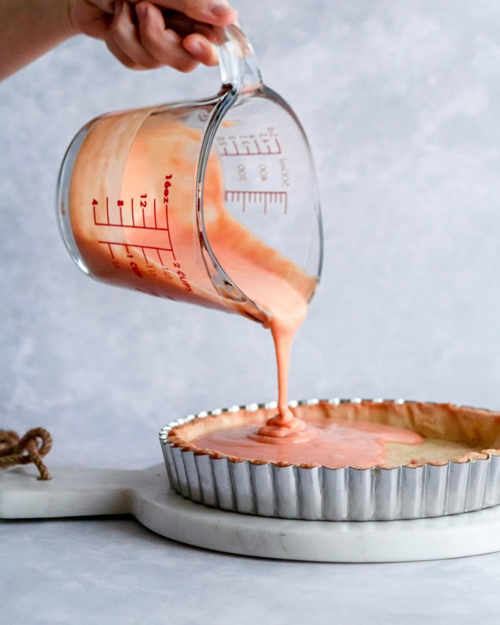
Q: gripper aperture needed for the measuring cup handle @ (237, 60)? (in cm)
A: Something like 1.9 cm.
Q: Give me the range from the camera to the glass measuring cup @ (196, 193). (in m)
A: Depth: 0.715 m.
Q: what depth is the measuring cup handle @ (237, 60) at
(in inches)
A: The camera is 29.5 in from the measuring cup handle @ (237, 60).
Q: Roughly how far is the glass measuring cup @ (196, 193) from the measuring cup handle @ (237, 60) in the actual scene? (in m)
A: roughly 0.082 m
